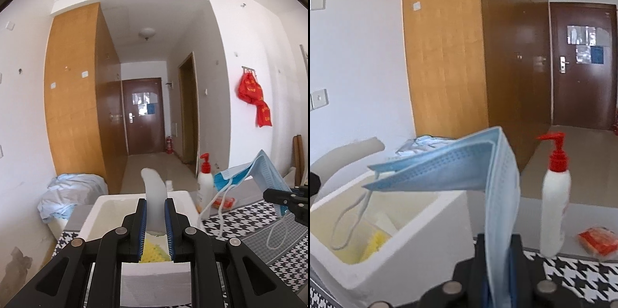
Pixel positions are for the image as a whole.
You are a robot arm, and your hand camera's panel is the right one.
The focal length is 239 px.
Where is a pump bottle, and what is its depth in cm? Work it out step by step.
Location: (554, 202)
Edges: (541, 194), (570, 194)
Apparent size = 570 - 541 = 29 px
Real size ≈ 4.1 cm
Distance from the camera = focal length × real size / apparent size = 239 × 4.1 / 29 = 33.8 cm
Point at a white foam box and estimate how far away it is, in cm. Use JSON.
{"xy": [404, 245], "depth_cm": 19.1}
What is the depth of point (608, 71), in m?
3.079
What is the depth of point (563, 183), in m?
0.325
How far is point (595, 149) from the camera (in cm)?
280.0
